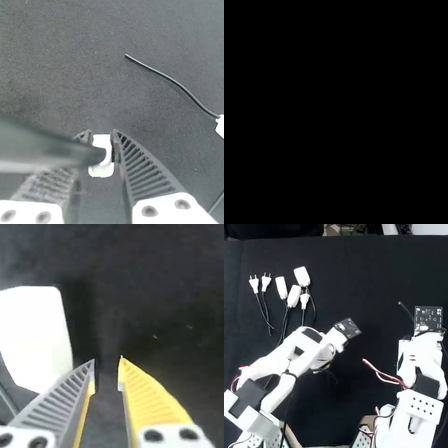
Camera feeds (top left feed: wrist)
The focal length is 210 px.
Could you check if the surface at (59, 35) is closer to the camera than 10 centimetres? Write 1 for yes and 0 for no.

0

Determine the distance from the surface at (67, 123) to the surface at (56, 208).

approx 139 millimetres

